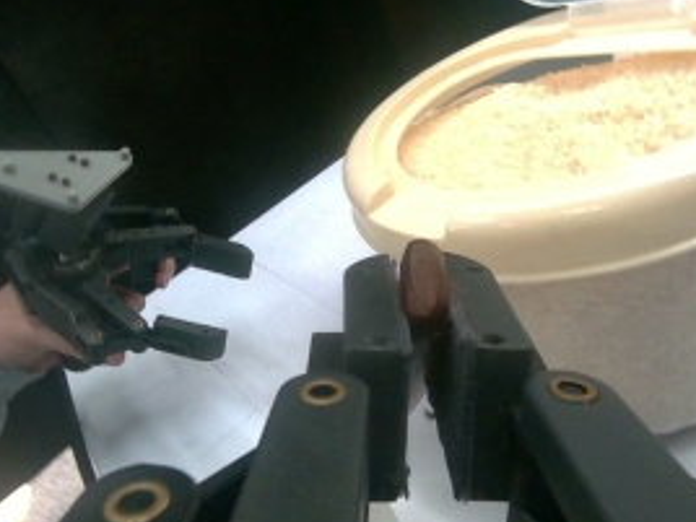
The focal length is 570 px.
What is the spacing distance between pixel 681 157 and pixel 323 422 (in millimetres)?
151

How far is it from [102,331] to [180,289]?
0.817 ft

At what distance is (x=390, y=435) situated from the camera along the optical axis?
0.263 feet

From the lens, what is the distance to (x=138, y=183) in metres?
1.263

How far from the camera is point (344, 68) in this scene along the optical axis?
1.478 m

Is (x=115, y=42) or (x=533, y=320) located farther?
(x=115, y=42)

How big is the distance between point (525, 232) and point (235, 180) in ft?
4.186

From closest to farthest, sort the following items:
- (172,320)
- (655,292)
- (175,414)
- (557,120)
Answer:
(655,292) → (557,120) → (172,320) → (175,414)

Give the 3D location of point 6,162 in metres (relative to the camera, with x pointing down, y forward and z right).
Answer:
(-0.052, 0.301, -0.179)

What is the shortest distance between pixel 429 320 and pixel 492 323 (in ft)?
0.042

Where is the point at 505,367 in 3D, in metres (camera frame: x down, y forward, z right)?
(0.015, 0.076, 0.022)

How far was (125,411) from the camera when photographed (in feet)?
1.427

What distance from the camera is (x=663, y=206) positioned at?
0.161 meters

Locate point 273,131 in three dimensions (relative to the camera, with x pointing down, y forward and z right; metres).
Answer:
(-0.323, 1.417, -0.183)

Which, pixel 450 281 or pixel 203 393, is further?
pixel 203 393

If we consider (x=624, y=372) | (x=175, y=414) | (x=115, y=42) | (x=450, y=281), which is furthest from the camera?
(x=115, y=42)

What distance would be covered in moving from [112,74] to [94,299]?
3.288 ft

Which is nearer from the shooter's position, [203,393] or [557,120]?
[557,120]

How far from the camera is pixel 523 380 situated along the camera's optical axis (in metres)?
0.077

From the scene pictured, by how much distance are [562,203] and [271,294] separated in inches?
13.70

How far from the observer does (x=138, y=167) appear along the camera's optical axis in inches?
49.39

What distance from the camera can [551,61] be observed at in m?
0.283

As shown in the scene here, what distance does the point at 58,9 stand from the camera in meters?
1.077
